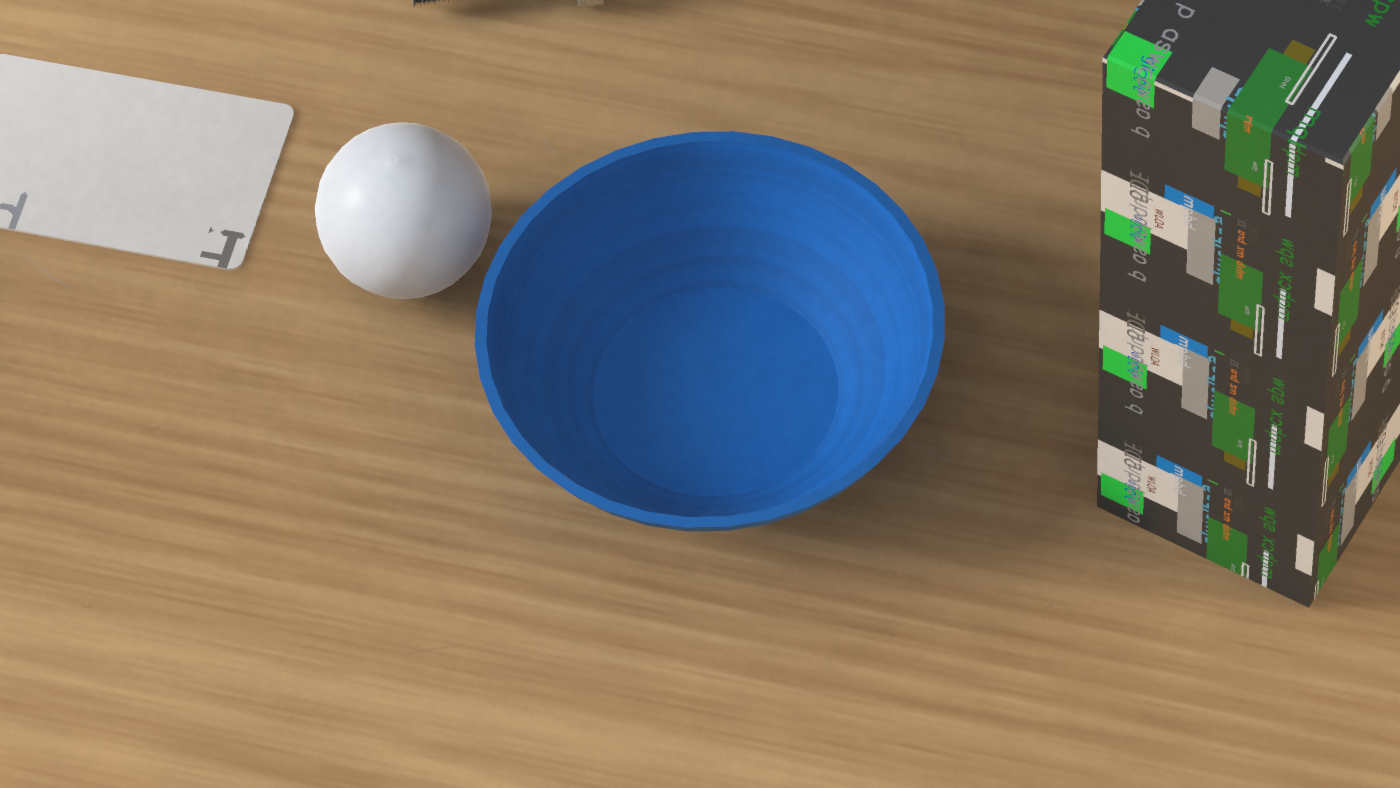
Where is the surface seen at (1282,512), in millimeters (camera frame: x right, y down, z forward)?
(142, 29, 1345)

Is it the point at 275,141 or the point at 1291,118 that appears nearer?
the point at 1291,118

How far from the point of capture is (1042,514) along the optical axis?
4.578 feet

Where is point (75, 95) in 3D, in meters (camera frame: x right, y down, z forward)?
(-0.168, -0.080, 1.480)

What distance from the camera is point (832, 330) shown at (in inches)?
55.94

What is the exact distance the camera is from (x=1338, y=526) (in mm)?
1366

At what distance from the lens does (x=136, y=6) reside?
4.908ft

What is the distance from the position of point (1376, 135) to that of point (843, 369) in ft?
0.75

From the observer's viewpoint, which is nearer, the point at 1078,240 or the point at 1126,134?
the point at 1126,134

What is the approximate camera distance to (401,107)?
1.47 meters

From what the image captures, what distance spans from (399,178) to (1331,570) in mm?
257

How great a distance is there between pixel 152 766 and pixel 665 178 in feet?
0.67

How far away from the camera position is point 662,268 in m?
1.43

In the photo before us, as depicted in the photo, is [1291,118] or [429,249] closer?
[1291,118]

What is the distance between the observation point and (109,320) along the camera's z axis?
4.731 feet

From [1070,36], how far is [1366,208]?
0.24 m

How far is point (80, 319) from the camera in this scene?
56.80 inches
